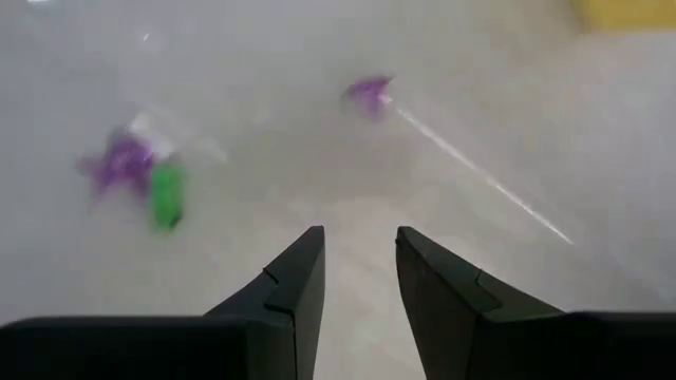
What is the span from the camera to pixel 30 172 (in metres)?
0.177

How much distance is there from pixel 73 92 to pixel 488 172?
22.2 cm

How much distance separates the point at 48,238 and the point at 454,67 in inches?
9.30

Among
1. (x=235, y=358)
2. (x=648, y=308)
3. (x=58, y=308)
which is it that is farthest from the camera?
(x=648, y=308)

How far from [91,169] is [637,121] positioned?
0.298 metres

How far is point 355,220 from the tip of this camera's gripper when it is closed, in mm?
83

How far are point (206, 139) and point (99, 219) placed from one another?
0.073 meters

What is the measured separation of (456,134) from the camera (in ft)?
0.610

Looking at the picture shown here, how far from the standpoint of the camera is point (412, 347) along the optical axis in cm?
20.9

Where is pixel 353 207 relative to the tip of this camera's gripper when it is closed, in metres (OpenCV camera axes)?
(-0.001, -0.007, 0.081)

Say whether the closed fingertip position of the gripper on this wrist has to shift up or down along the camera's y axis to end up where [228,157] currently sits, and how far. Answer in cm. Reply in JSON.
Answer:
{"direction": "up", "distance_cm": 3.4}

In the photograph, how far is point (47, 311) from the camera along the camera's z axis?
7.55 inches

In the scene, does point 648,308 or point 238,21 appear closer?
point 238,21

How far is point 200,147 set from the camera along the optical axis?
0.589 ft

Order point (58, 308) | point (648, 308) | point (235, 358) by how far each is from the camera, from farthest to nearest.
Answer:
point (648, 308) > point (58, 308) > point (235, 358)

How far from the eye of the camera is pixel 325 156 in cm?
18.4

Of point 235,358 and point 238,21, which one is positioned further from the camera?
point 238,21

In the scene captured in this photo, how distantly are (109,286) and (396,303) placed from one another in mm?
164

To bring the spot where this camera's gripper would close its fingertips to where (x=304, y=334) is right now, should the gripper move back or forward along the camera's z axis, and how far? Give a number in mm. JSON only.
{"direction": "back", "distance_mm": 43}

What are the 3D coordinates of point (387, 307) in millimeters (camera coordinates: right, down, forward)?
(30, 72, 203)

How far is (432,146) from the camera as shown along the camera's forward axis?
0.611 feet

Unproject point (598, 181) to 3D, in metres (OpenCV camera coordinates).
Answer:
(0.151, -0.003, 0.195)

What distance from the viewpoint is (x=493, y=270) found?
0.664 feet

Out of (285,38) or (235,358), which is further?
(285,38)

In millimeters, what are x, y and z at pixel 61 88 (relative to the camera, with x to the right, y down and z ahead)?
(-138, -49, 170)

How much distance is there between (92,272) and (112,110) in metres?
0.091

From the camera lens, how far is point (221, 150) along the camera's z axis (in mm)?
180
